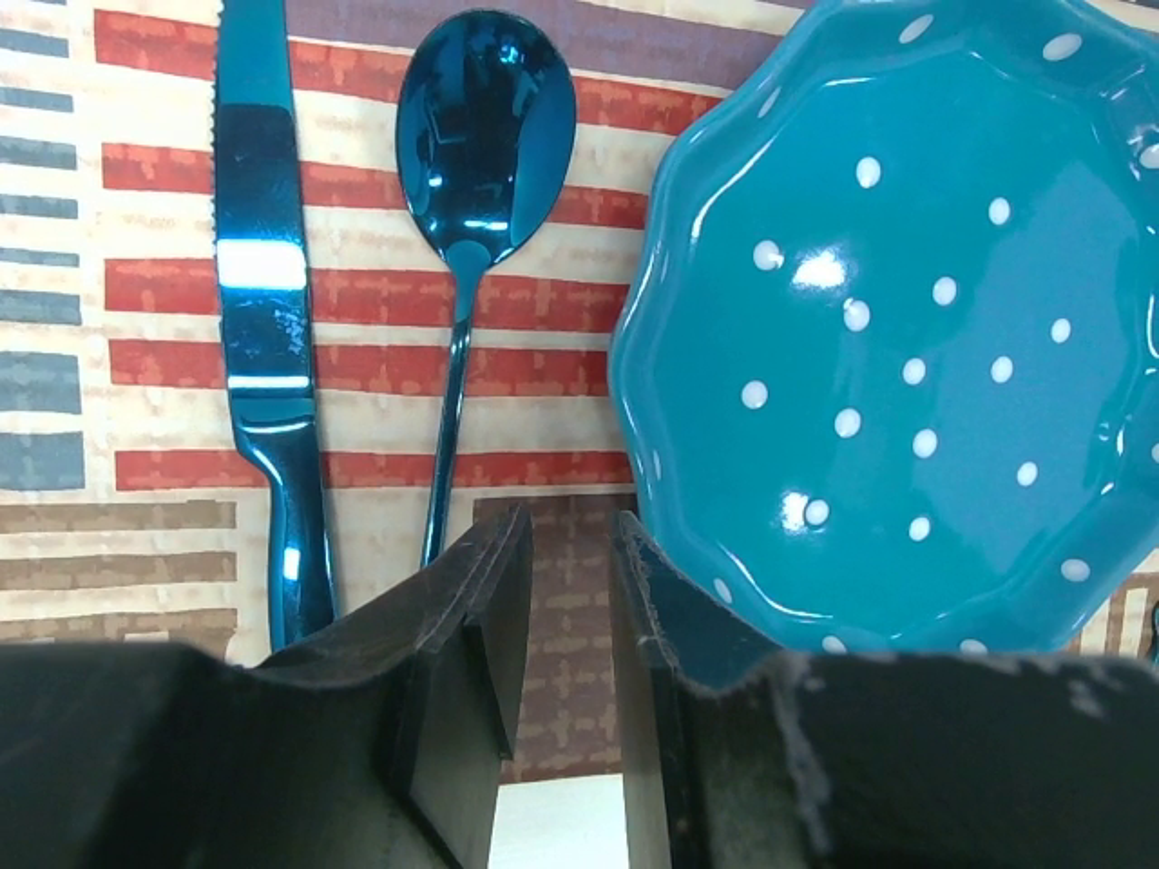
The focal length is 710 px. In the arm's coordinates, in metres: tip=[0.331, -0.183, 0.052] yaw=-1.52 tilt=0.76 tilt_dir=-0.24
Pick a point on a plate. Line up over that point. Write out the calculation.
Plate: pixel (888, 357)
Where the gripper would land: (531, 476)
Error right in the image ≈ 0.103 m
Error up in the image ≈ 0.032 m
Image right, in the arm's axes = (cos(yaw), sin(yaw)) = (cos(-1.52), sin(-1.52)) = (0.051, -0.999)
Image up, in the arm's axes = (-sin(yaw), cos(yaw)) = (0.999, 0.051)
Move = error right · image right + error up · image up = 0.103 · (0.051, -0.999) + 0.032 · (0.999, 0.051) = (0.037, -0.101) m
Goal = tip + move = (0.331, -0.183) + (0.037, -0.101) = (0.368, -0.284) m
Length of the move = √(0.037² + (-0.101)²) = 0.108 m
Lined up to begin with (within 0.02 m)? 0.108 ≥ 0.02, so no
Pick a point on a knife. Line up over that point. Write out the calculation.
Knife: pixel (263, 281)
Where the gripper would land: (531, 476)
Error right in the image ≈ -0.064 m
Error up in the image ≈ 0.049 m
Image right, in the arm's axes = (cos(yaw), sin(yaw)) = (cos(-1.52), sin(-1.52)) = (0.051, -0.999)
Image up, in the arm's axes = (-sin(yaw), cos(yaw)) = (0.999, 0.051)
Move = error right · image right + error up · image up = -0.064 · (0.051, -0.999) + 0.049 · (0.999, 0.051) = (0.046, 0.066) m
Goal = tip + move = (0.331, -0.183) + (0.046, 0.066) = (0.377, -0.117) m
Length of the move = √(0.046² + 0.066²) = 0.080 m
Lined up to begin with (within 0.02 m)? 0.080 ≥ 0.02, so no
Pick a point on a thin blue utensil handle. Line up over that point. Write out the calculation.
Thin blue utensil handle: pixel (283, 451)
Where the gripper would land: (531, 476)
Error right in the image ≈ -0.062 m
Error up in the image ≈ 0.010 m
Image right, in the arm's axes = (cos(yaw), sin(yaw)) = (cos(-1.52), sin(-1.52)) = (0.051, -0.999)
Image up, in the arm's axes = (-sin(yaw), cos(yaw)) = (0.999, 0.051)
Move = error right · image right + error up · image up = -0.062 · (0.051, -0.999) + 0.010 · (0.999, 0.051) = (0.007, 0.062) m
Goal = tip + move = (0.331, -0.183) + (0.007, 0.062) = (0.338, -0.121) m
Length of the move = √(0.007² + 0.062²) = 0.062 m
Lined up to begin with (within 0.02 m)? 0.062 ≥ 0.02, so no
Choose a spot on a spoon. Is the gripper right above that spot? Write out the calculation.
Spoon: pixel (484, 131)
Where the gripper would land: (531, 476)
Error right in the image ≈ -0.014 m
Error up in the image ≈ 0.081 m
Image right, in the arm's axes = (cos(yaw), sin(yaw)) = (cos(-1.52), sin(-1.52)) = (0.051, -0.999)
Image up, in the arm's axes = (-sin(yaw), cos(yaw)) = (0.999, 0.051)
Move = error right · image right + error up · image up = -0.014 · (0.051, -0.999) + 0.081 · (0.999, 0.051) = (0.080, 0.018) m
Goal = tip + move = (0.331, -0.183) + (0.080, 0.018) = (0.411, -0.165) m
Length of the move = √(0.080² + 0.018²) = 0.082 m
Lined up (within 0.02 m)? 0.082 ≥ 0.02, so no
